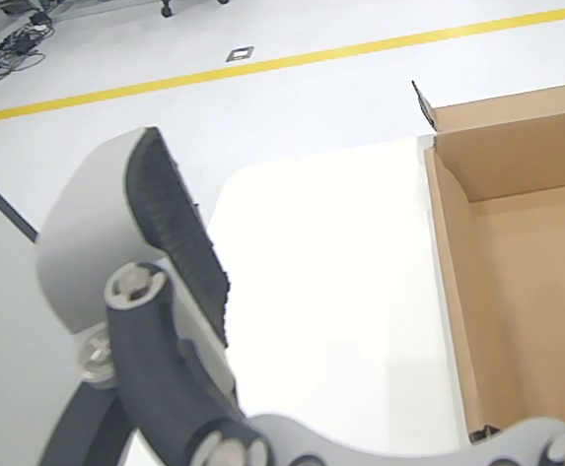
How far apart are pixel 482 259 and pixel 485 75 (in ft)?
5.024

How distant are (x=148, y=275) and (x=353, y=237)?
1.082 ft

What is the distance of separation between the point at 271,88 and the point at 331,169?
1637 millimetres

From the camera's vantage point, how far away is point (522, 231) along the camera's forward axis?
1.129 ft

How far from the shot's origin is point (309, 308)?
0.380 meters

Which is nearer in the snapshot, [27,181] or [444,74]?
[444,74]

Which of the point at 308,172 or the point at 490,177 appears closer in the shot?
the point at 490,177

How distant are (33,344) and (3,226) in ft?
0.449

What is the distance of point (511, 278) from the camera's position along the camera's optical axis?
0.322 meters

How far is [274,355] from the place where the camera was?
0.365 m

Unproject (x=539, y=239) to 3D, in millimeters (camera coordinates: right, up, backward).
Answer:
(193, -9, -332)

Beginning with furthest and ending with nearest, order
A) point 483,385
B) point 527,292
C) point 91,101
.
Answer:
point 91,101, point 527,292, point 483,385

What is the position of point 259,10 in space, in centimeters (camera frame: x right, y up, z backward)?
(-15.2, 125.0, -261.6)

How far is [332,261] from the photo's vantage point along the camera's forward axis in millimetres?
403

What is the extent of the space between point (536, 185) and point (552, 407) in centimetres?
18.0

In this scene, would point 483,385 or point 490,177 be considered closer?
point 483,385

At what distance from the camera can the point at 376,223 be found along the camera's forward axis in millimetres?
415

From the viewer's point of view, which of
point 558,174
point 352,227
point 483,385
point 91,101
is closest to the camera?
point 483,385

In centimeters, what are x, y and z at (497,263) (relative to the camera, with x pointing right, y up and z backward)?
(15.7, -2.6, -33.4)

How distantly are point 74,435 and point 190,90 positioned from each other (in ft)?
7.443

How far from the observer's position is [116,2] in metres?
3.395

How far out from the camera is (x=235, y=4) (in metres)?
2.778

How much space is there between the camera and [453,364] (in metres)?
0.308
